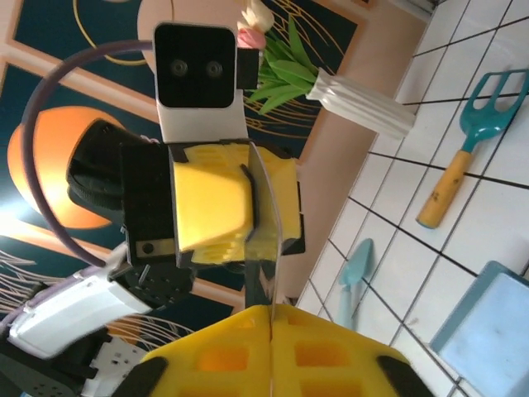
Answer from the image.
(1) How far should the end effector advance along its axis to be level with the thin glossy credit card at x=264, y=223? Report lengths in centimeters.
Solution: 1.9 centimeters.
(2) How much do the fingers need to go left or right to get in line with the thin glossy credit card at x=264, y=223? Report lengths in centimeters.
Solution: Left by 0.2 centimeters.
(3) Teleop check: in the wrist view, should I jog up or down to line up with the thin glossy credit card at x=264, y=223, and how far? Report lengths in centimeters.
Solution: Up by 2.1 centimeters.
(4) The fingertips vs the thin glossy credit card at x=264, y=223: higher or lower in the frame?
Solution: Lower.
